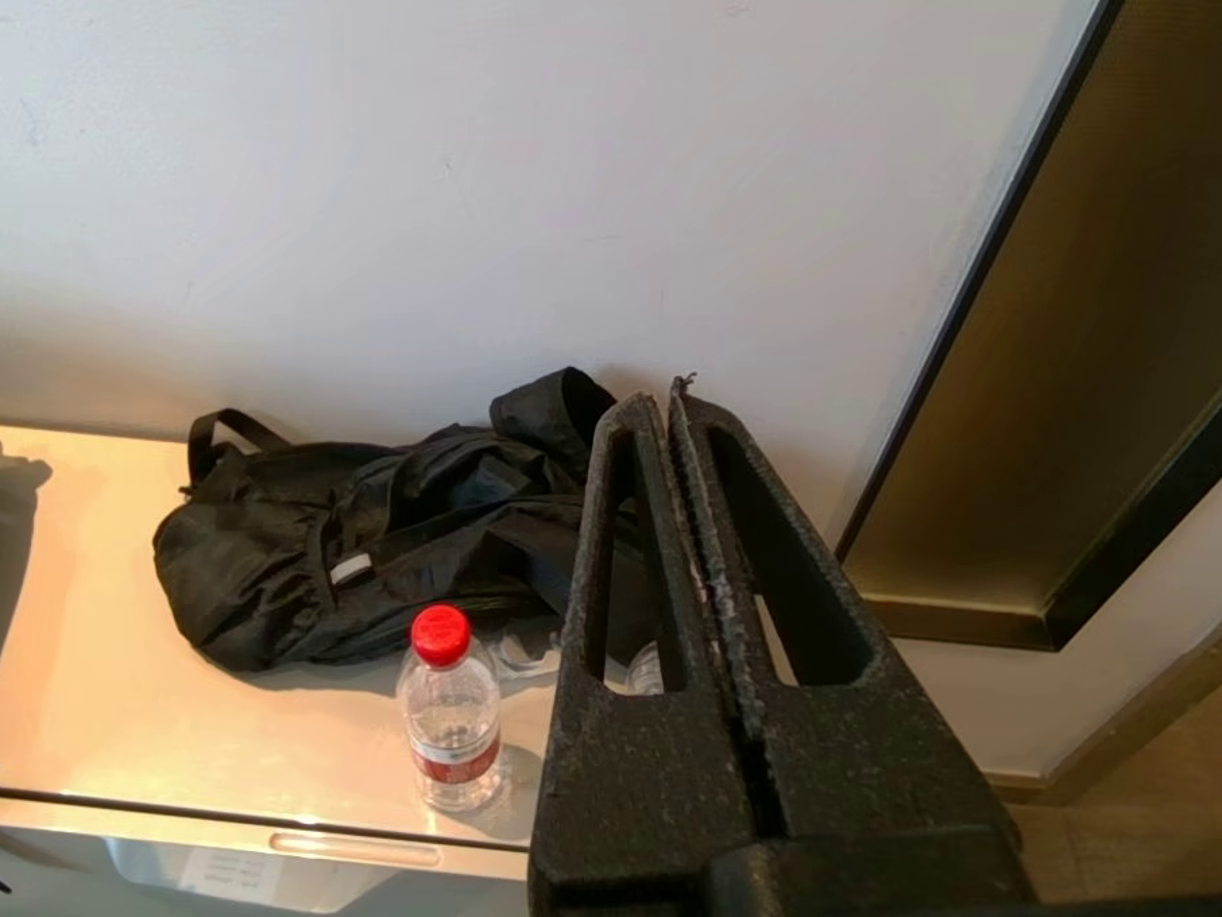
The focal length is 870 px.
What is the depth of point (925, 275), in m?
0.626
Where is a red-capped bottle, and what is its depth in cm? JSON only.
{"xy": [448, 684], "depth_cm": 49.0}
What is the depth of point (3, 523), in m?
0.760
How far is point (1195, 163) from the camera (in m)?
0.556
